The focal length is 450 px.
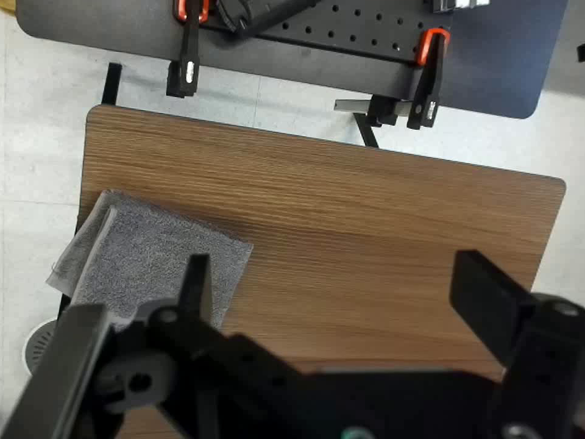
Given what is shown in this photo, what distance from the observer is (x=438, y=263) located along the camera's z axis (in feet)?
1.980

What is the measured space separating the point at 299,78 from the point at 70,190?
0.839m

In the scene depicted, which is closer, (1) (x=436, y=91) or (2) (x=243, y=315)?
(1) (x=436, y=91)

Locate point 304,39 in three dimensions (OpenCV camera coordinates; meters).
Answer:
(0.012, -0.178, 0.445)

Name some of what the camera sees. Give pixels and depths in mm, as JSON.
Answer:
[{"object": "black bench", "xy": [307, 55], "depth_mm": 462}]

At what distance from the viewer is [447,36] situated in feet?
1.564

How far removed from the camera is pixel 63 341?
0.326ft

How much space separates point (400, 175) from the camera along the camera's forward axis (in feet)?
1.814

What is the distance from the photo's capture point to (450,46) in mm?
499

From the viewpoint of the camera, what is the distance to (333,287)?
574 mm

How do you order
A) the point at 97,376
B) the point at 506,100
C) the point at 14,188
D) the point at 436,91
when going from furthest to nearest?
the point at 14,188 → the point at 506,100 → the point at 436,91 → the point at 97,376

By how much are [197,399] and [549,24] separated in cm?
58.6

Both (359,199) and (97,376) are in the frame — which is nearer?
(97,376)

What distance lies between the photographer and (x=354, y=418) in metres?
0.074

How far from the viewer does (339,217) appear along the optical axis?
0.547 m

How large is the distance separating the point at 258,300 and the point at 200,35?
1.013 feet

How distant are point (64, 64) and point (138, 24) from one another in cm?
72.6

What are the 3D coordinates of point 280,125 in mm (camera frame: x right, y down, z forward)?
(-32, -247, 1180)
